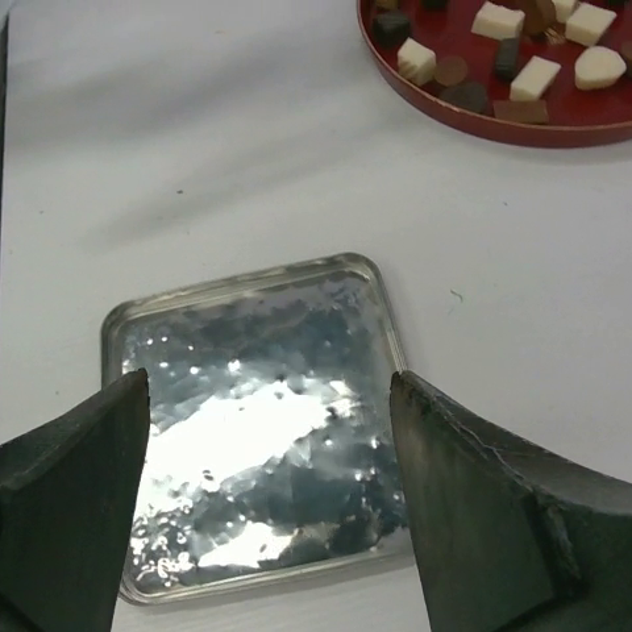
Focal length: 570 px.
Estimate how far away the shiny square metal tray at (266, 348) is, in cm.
35.2
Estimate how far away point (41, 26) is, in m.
0.555
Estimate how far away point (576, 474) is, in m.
0.081
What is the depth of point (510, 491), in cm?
7.5
